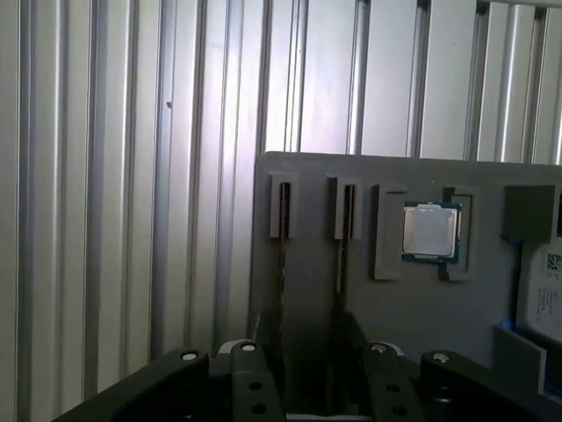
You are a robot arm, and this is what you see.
(1) How far off is the spot at pixel <477, 126> from whoever took this picture in millimetres?
Solution: 225 mm
(2) Tell me how far it is between the spot at pixel <477, 126> and the spot at pixel <403, 195>. Give it in millimetres.
Solution: 73 mm
(3) what depth is the spot at pixel <115, 84> at
Give it in millimetres.
Solution: 207 mm
(4) What distance is the spot at pixel <137, 355> from the camera at in millimetres?
Solution: 219 mm
(5) Tell me how far into the scene the spot at pixel <88, 37> sits, measured from the camera. Give it in millimetres.
Solution: 205 mm
(6) distance from camera to the spot at pixel <298, 69> in millimetres?
Solution: 214 mm
(7) Along the viewing direction, how far away is the spot at pixel <14, 219> in millimetres?
Solution: 208 mm
